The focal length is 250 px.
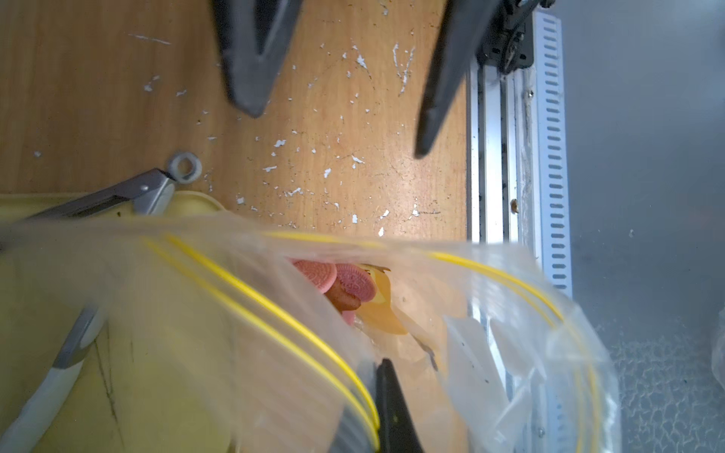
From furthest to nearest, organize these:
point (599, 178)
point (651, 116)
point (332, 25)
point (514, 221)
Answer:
1. point (651, 116)
2. point (599, 178)
3. point (514, 221)
4. point (332, 25)

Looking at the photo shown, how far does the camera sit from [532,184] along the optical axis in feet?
0.990

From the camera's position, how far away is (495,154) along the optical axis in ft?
0.976

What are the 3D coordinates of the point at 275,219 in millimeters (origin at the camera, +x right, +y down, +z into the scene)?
(-86, -8, 231)

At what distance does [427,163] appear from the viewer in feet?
0.905

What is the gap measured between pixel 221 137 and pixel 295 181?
0.074 meters

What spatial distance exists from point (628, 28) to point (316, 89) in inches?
17.87

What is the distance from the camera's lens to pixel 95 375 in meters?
0.190

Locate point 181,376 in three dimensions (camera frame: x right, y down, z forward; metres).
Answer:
(-0.152, 0.112, 0.203)

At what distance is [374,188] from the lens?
0.258 m

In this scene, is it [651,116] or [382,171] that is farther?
[651,116]

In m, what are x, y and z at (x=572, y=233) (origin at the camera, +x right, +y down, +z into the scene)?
(0.247, 0.006, 0.308)

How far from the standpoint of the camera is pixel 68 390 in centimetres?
18.3

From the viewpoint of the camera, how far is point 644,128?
1.143 ft

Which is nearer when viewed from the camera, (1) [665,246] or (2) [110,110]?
(2) [110,110]

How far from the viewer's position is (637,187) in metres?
0.337

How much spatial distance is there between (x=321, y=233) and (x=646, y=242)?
16.60 inches

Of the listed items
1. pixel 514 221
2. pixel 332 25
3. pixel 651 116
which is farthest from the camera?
pixel 651 116

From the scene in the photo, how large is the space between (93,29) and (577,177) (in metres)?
0.510

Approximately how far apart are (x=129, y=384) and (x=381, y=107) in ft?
1.031

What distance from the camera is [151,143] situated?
0.214 m

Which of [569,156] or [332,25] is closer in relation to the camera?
[332,25]

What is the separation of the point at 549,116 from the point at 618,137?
0.363 feet
